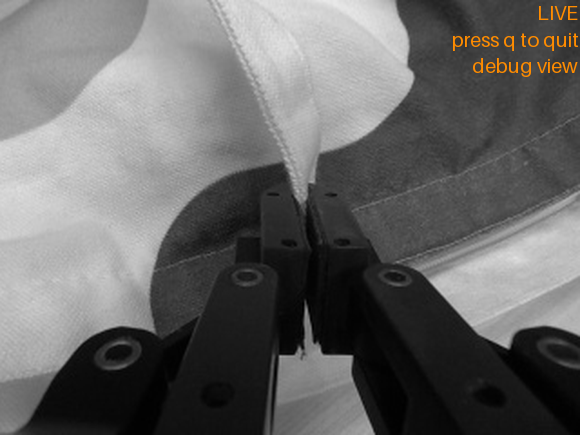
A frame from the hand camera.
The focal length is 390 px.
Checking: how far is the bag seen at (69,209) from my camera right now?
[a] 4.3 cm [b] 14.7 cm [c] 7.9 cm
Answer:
b
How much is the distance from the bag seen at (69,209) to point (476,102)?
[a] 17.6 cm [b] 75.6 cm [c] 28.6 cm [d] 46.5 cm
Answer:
a
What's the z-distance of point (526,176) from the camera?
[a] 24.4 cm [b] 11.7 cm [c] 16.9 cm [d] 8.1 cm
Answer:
c
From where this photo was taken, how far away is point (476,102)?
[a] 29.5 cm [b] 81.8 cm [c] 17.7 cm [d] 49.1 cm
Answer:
c
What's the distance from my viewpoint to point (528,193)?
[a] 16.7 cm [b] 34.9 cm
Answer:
a
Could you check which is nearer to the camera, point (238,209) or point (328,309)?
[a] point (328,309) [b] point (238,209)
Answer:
a
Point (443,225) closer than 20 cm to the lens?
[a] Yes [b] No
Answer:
a
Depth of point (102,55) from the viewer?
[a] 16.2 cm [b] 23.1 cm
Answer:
a
